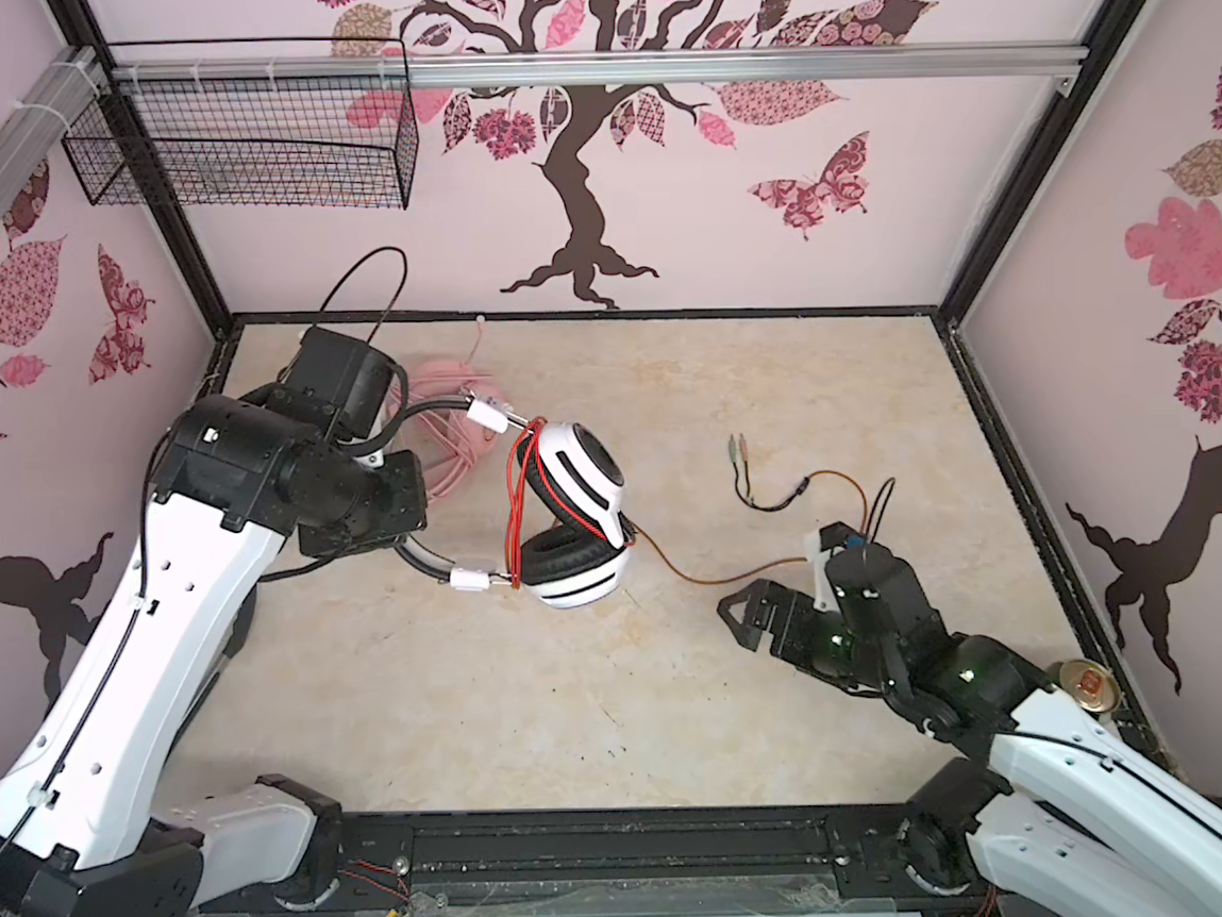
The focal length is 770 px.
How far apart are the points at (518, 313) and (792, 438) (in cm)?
47.5
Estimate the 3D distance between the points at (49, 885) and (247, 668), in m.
0.541
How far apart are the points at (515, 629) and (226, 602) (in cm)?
53.0
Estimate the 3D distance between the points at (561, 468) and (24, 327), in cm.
61.8
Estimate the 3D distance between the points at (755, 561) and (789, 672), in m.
0.137
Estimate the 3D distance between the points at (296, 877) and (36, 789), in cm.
33.4
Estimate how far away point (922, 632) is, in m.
0.621
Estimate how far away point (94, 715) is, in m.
0.388
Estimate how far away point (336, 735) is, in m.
0.839
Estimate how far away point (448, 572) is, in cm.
65.6
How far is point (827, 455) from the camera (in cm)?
107.4
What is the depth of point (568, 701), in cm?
86.1
